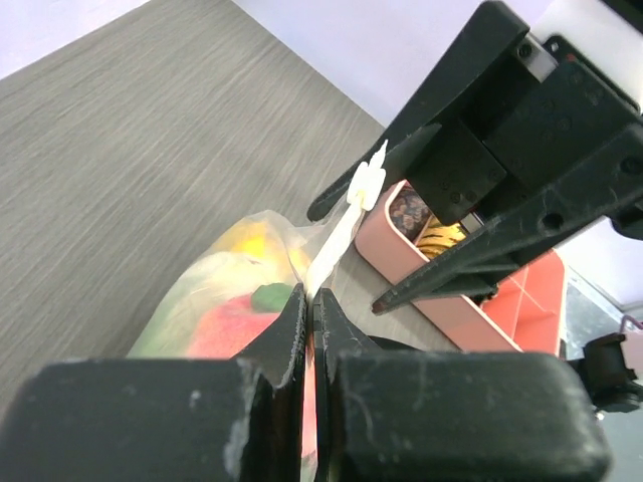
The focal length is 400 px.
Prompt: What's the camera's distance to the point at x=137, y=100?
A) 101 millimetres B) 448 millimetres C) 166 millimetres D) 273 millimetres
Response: B

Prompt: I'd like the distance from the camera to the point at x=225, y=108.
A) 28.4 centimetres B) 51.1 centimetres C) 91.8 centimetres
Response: B

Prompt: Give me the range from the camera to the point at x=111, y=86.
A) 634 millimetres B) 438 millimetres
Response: B

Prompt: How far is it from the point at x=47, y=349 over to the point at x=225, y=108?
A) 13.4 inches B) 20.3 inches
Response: A

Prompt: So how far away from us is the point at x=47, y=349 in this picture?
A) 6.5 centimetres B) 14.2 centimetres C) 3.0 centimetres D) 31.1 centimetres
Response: D

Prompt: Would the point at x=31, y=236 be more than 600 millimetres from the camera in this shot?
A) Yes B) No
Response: B

